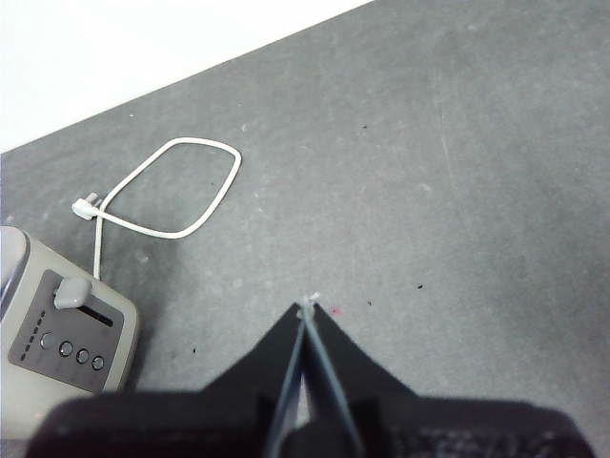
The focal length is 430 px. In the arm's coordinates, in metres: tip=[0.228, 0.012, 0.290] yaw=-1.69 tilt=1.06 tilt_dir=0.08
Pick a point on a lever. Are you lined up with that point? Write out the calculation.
Lever: pixel (72, 292)
Where the gripper would land, going straight down: below the image
Error right in the image ~ -0.260 m
Error up in the image ~ 0.119 m
Image right, in the arm's axes = (cos(yaw), sin(yaw)) = (cos(-1.69), sin(-1.69)) = (-0.119, -0.993)
Image up, in the arm's axes = (-sin(yaw), cos(yaw)) = (0.993, -0.119)
Move = error right * image right + error up * image up = -0.260 * (-0.119, -0.993) + 0.119 * (0.993, -0.119) = (0.149, 0.244) m
Target = tip + move = (0.228, 0.012) + (0.149, 0.244) = (0.377, 0.256) m
Length of the move = sqrt(0.149**2 + 0.244**2) = 0.286 m
Lined up (within 0.02 m)? 0.286 >= 0.02, so no
